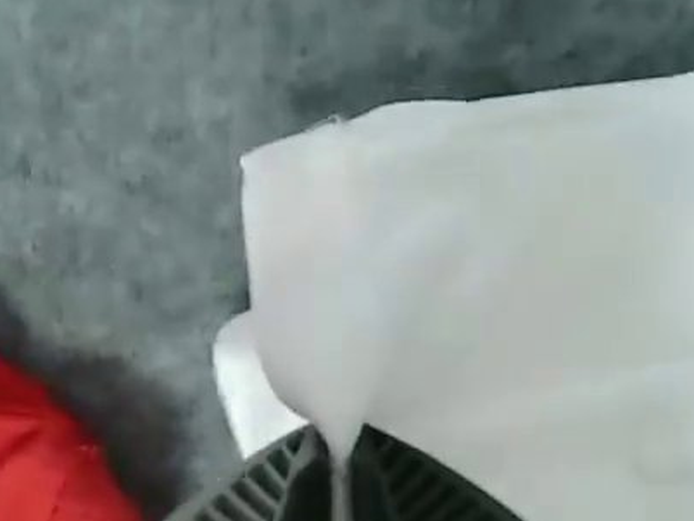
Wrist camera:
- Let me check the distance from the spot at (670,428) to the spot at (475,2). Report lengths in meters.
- Around 0.092 meters
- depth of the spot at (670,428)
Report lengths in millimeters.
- Around 150 millimeters
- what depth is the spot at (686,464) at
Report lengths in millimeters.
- Around 149 millimeters
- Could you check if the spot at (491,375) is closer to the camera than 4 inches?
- No
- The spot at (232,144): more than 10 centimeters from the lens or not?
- Yes
